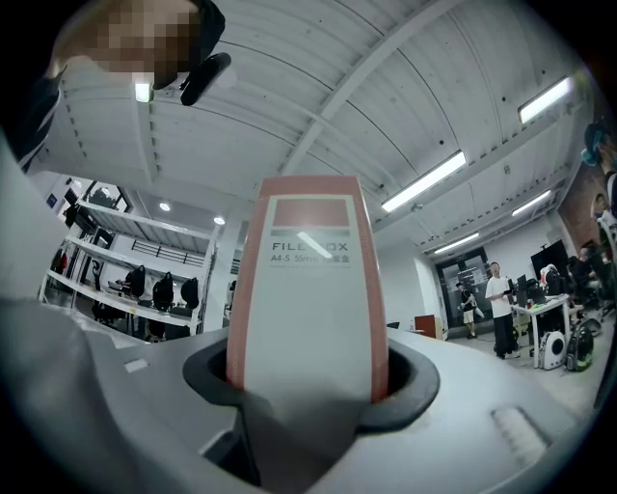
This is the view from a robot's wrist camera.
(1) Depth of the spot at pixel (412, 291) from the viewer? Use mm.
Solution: 2767 mm.
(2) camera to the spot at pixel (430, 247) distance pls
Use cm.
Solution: 328.4 cm.
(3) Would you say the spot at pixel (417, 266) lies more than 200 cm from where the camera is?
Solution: Yes.
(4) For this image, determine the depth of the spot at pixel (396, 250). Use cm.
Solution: 336.2 cm.
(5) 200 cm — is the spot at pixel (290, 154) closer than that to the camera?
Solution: Yes.
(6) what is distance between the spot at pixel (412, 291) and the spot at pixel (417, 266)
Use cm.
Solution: 62.6 cm.
